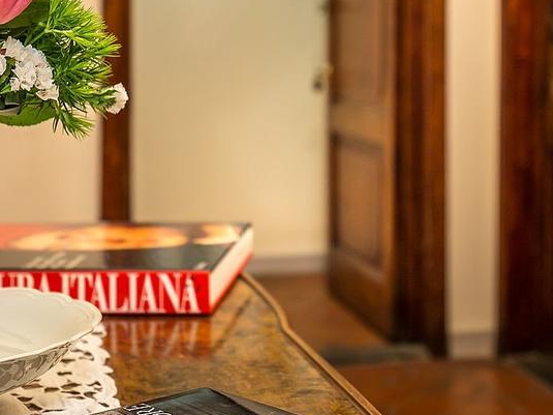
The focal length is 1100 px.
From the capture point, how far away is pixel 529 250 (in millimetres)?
3777

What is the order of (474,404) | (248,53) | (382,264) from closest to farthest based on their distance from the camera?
(474,404) < (382,264) < (248,53)

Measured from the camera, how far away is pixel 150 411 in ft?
2.46

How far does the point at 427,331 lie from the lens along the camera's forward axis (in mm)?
3851

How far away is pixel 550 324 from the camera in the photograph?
384 centimetres

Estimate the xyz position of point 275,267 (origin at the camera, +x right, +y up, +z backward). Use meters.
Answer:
(0.00, -0.28, -5.20)

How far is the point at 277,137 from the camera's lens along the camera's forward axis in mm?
5155

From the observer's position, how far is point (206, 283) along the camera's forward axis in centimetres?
122

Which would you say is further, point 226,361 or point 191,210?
point 191,210

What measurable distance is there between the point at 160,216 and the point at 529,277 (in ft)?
6.30

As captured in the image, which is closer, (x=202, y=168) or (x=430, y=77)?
(x=430, y=77)

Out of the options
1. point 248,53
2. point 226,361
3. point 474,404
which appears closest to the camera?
point 226,361

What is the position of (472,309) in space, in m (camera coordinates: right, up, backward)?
(0.68, -0.35, -3.83)

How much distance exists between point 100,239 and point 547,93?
261cm

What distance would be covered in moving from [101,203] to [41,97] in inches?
106

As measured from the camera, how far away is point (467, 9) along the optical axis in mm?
3681

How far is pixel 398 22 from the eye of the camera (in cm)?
382

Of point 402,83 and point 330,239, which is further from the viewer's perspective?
point 330,239

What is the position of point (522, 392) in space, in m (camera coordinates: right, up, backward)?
(0.77, -0.58, -3.49)

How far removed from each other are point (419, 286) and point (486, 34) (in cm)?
91

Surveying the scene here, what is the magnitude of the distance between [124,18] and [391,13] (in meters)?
1.01

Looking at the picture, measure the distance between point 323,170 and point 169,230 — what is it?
373 cm

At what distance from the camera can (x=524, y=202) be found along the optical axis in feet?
12.3
